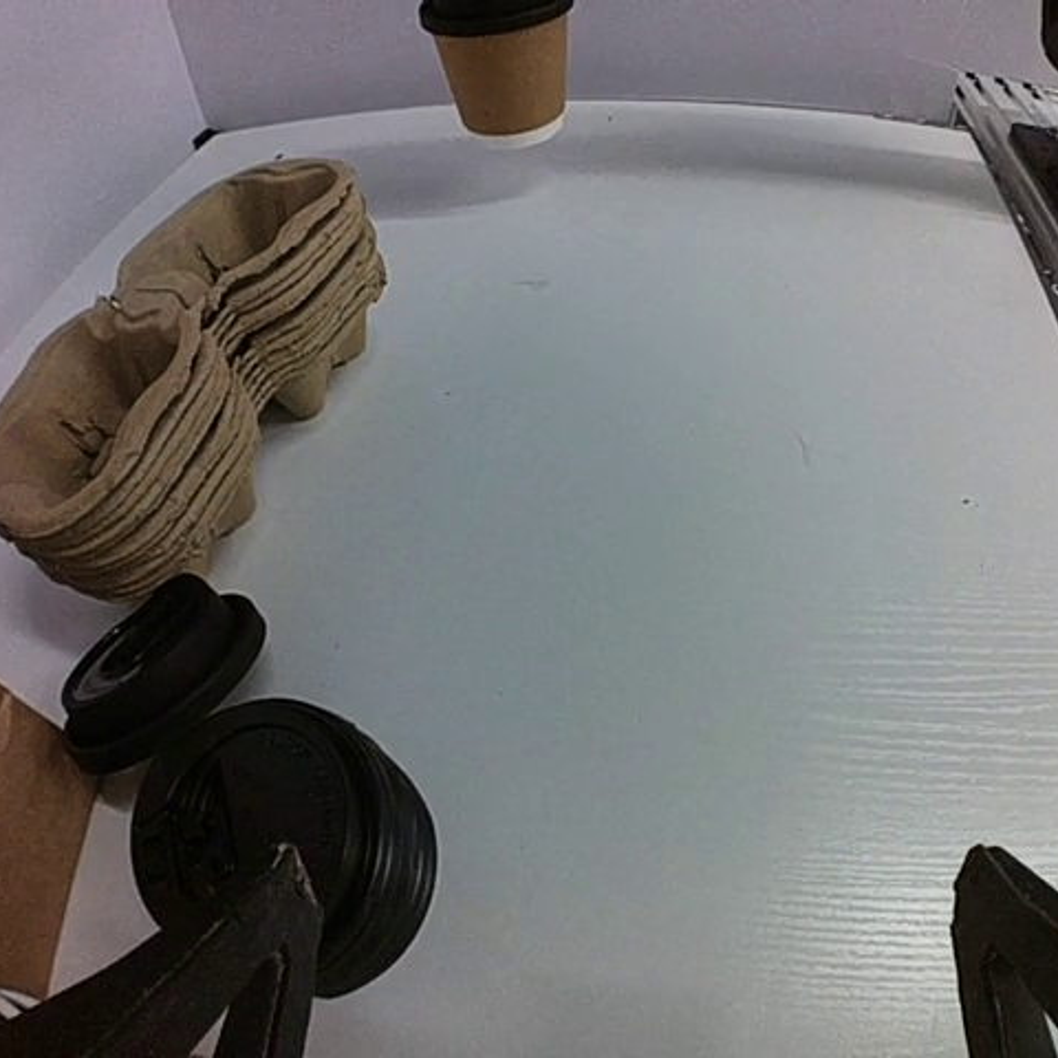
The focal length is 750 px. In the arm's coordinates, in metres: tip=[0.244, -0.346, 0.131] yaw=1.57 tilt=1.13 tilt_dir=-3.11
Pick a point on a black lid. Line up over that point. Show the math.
Black lid: pixel (179, 655)
Going straight down, the gripper lands at: (662, 973)
Error right in the image ≈ -0.149 m
Error up in the image ≈ 0.076 m
Image right, in the arm's axes = (cos(yaw), sin(yaw)) = (cos(1.57), sin(1.57)) = (0.001, 1.000)
Image up, in the arm's axes = (-sin(yaw), cos(yaw)) = (-1.000, 0.001)
Move = error right × image right + error up × image up = -0.149 × (0.001, 1.000) + 0.076 × (-1.000, 0.001) = (-0.076, -0.149) m
Goal = tip + move = (0.244, -0.346) + (-0.076, -0.149) = (0.168, -0.495) m
Distance to move = √((-0.076)² + (-0.149)²) = 0.167 m
Already lined up (within 0.02 m)? 0.167 ≥ 0.02, so no
